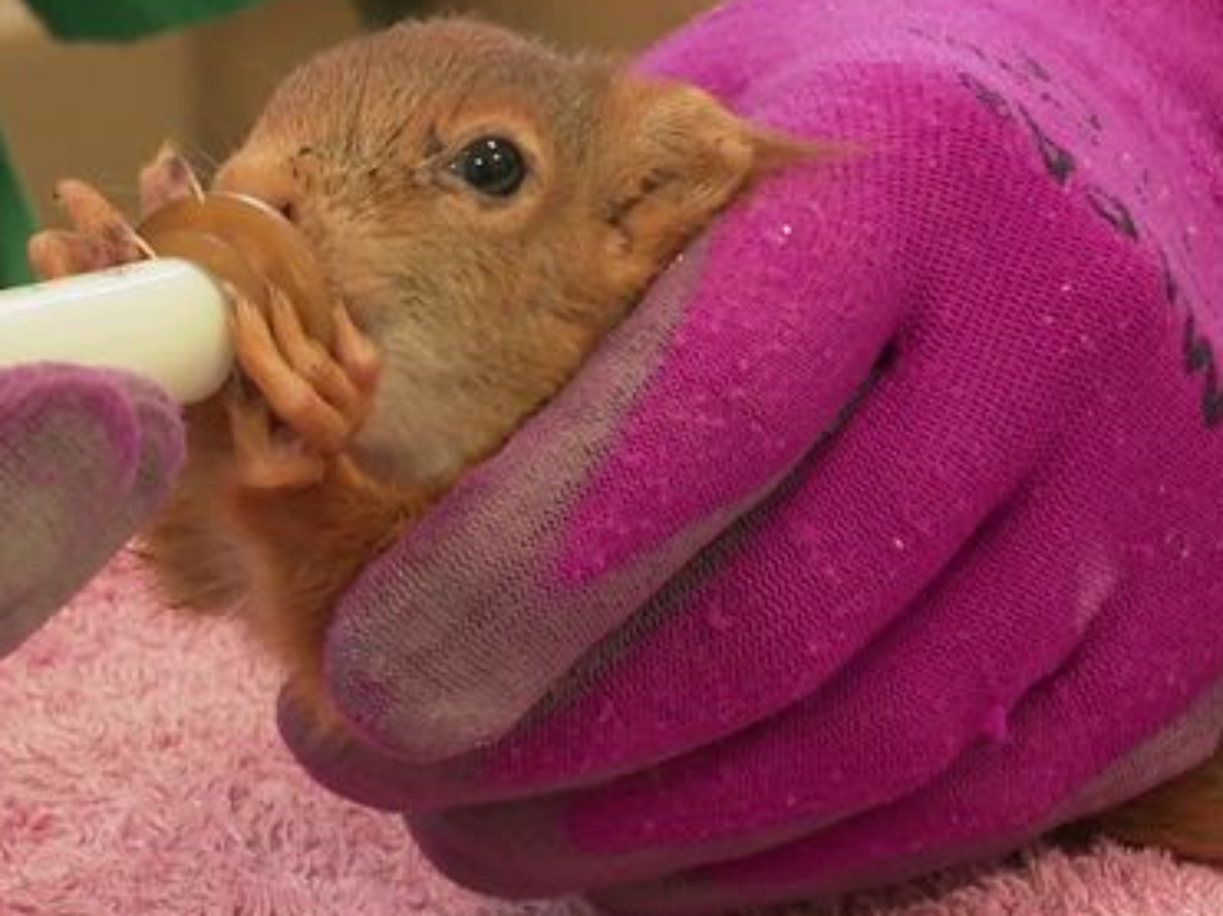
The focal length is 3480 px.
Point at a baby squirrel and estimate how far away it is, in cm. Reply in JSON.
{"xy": [413, 291], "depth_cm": 40.0}
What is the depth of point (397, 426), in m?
0.398
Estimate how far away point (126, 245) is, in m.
0.383
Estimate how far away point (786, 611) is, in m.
0.396
